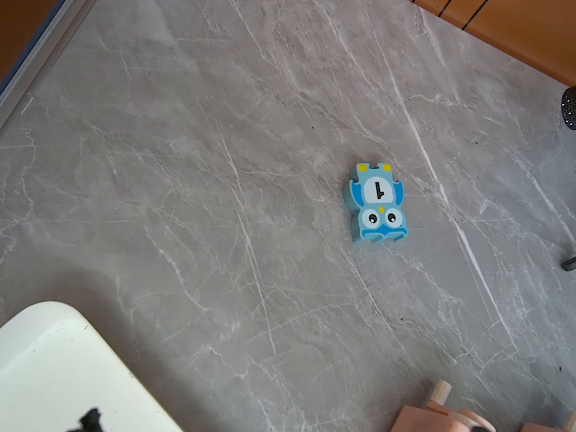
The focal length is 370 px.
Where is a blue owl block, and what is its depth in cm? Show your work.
Position in the image: (371, 189)
Edges: (370, 164), (378, 241)
Size in pixels = sqrt((378 - 370)^2 + (241 - 164)^2) = 77 px
True size: about 6.9 cm
Depth = focal length * true size / size in pixels = 370 * 6.9 / 77 = 33.2 cm
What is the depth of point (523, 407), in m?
0.341
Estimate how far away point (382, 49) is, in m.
0.408
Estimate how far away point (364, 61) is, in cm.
40.0
